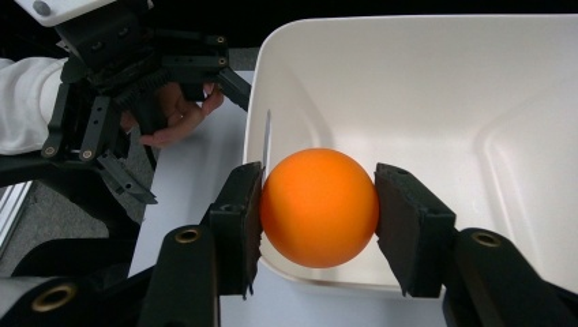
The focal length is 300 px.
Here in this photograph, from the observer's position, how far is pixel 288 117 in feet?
0.895

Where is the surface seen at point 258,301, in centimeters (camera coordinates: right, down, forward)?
(-2.7, 12.4, 26.5)

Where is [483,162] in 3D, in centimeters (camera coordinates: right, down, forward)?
(20.9, -0.1, 31.7)

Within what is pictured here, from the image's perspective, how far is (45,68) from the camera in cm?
27.7

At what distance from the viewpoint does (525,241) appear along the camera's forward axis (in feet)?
0.896

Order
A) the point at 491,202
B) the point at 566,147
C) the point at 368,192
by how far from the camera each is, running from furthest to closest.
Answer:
the point at 491,202 → the point at 566,147 → the point at 368,192

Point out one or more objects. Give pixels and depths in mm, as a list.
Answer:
- ball (318, 206): 82 mm

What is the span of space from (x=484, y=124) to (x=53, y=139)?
1.245 ft

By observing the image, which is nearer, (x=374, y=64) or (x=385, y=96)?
(x=374, y=64)

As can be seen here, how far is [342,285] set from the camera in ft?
0.444

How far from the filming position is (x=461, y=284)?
0.065 m

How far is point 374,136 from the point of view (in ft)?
1.092

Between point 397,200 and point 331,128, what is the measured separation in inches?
10.04

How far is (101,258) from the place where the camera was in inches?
19.18

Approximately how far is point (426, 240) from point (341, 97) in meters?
0.234

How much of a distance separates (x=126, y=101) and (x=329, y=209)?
0.191 metres

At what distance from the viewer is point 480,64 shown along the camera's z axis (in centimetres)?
24.8

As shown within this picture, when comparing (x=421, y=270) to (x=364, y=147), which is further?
(x=364, y=147)
